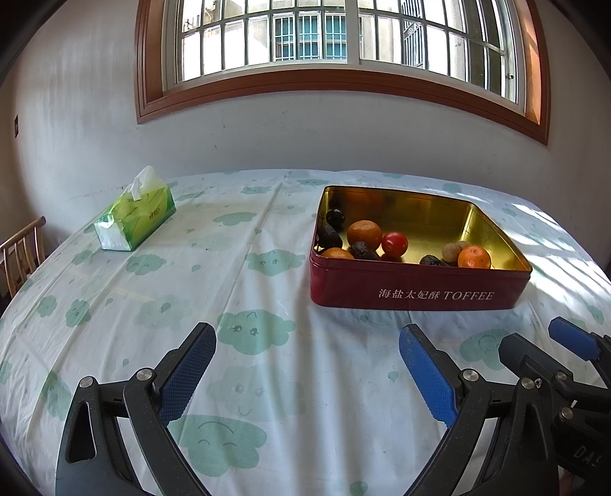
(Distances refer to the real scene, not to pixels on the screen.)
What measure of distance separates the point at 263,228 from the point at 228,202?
0.440ft

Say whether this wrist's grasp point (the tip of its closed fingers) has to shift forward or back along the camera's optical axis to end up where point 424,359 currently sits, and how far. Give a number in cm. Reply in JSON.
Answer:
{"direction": "back", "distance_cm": 4.9}

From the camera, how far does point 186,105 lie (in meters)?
0.567

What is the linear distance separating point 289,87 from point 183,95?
0.351 metres

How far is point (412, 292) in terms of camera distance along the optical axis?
181mm

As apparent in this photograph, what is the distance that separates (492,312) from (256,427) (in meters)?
0.237

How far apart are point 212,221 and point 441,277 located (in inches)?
12.59

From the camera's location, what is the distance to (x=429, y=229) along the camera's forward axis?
1.032 feet

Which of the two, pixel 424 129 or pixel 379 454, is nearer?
pixel 379 454

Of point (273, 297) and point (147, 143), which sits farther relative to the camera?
point (147, 143)

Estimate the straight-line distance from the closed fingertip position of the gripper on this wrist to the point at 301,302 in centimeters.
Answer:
7.8

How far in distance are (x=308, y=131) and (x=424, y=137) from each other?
1.136ft

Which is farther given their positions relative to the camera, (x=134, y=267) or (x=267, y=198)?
(x=267, y=198)

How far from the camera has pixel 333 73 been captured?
49.7 centimetres

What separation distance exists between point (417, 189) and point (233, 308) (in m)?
0.449

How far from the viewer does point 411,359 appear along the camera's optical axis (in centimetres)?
9.4

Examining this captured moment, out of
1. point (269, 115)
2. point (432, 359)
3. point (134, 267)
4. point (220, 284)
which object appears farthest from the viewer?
point (269, 115)

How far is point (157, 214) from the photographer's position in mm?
328

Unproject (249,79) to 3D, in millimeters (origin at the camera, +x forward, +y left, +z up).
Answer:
(521, 165, 520)

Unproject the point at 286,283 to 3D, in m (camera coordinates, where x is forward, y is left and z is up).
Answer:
(0.230, 0.020, -0.024)

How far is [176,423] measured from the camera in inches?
4.40

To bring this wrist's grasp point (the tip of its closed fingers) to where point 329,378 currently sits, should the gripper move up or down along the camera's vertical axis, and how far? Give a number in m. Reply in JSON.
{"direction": "down", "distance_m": 0.049}

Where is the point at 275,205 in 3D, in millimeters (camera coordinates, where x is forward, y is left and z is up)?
(382, 51, 88)

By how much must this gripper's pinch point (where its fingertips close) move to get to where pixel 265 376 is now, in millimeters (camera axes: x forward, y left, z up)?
(19, 29, -49)

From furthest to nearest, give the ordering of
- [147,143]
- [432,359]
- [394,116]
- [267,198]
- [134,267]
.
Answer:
1. [147,143]
2. [394,116]
3. [267,198]
4. [134,267]
5. [432,359]

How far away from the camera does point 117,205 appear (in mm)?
274

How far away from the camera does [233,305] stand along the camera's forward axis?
0.673ft
